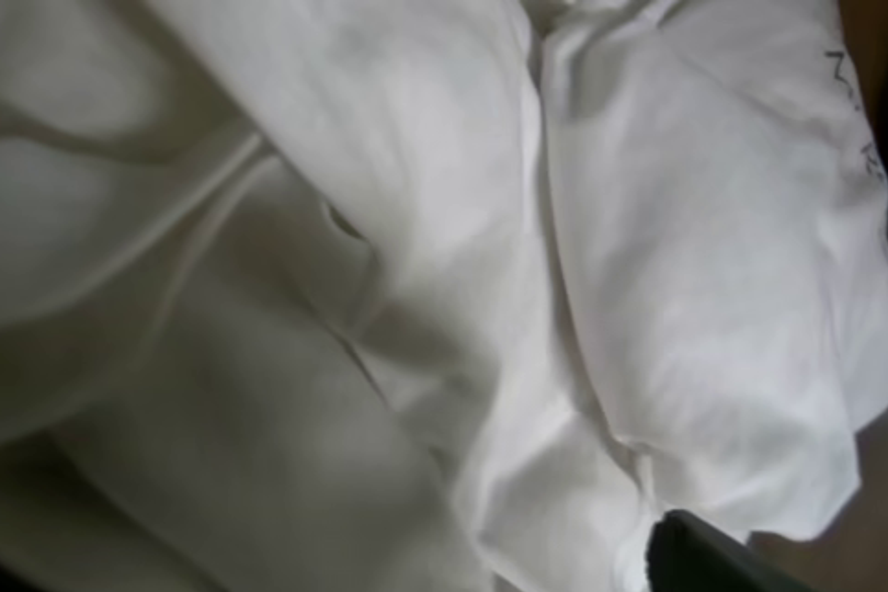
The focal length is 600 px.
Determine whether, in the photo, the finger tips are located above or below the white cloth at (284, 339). In the photo, the finger tips are below the white cloth at (284, 339).
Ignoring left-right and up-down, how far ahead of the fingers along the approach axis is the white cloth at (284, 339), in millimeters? Only counting the approach direction, the white cloth at (284, 339) is forward of the fingertip plane by 11 mm.
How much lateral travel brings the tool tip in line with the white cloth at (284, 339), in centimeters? The TCP must translate sideways to align with the white cloth at (284, 339), by 2.2 cm to the left.
